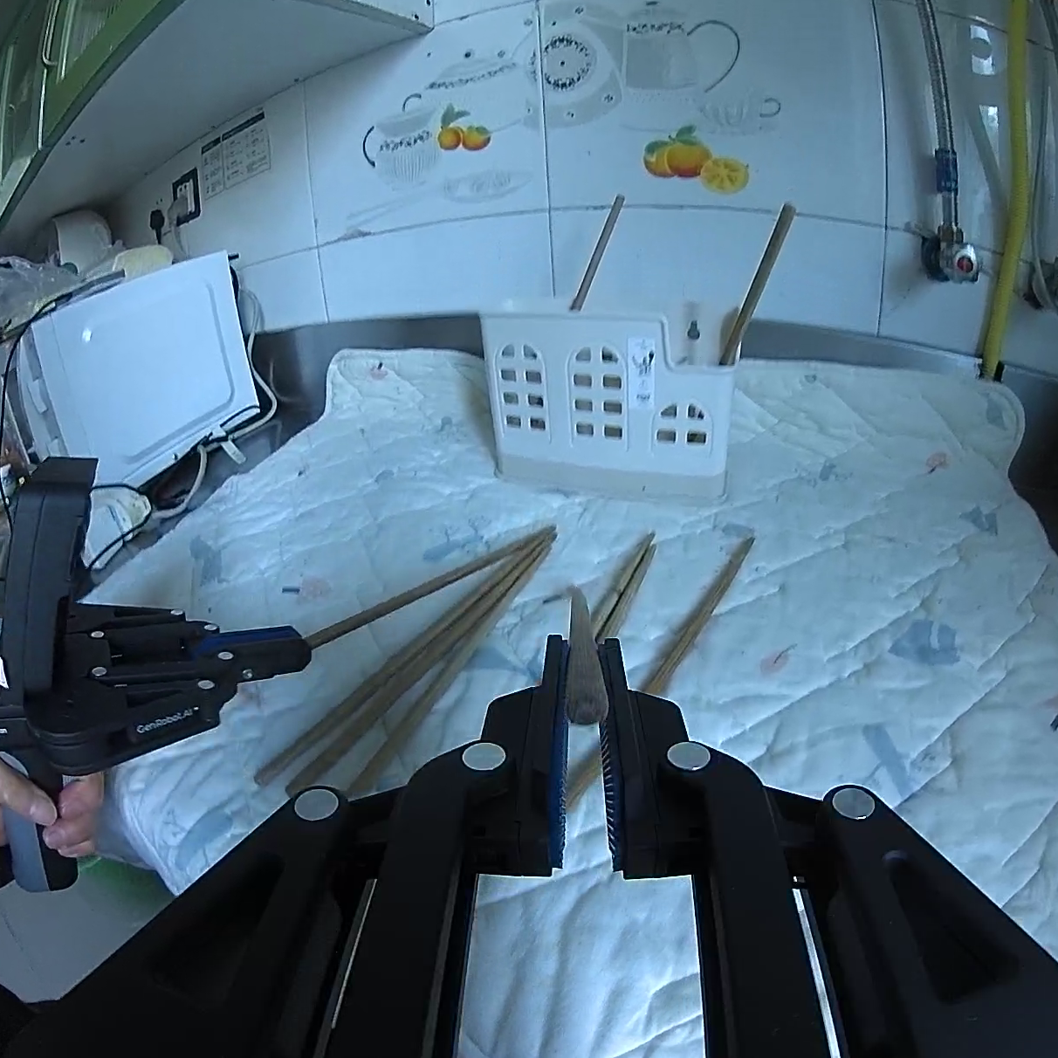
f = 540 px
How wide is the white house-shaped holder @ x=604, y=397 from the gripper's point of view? about 18.6 cm
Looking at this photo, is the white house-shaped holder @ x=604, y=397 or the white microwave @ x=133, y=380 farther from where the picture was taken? the white microwave
